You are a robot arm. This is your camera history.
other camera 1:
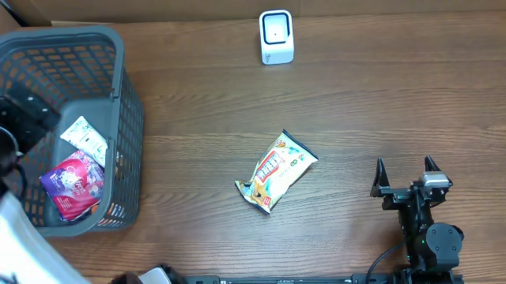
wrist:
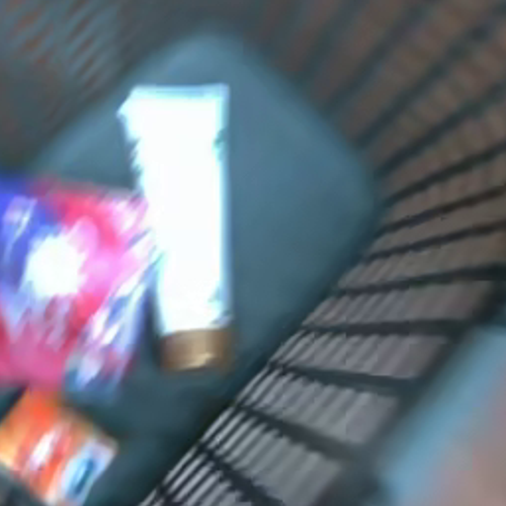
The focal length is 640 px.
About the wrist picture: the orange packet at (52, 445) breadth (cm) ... 7.1
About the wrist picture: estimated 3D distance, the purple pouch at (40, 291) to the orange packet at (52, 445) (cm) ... 10.2
